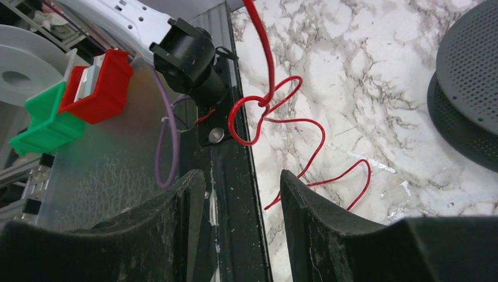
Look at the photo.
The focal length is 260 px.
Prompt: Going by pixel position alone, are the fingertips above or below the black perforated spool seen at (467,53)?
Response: below

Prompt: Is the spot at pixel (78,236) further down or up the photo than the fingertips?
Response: down

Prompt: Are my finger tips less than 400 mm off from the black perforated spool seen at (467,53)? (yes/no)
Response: yes

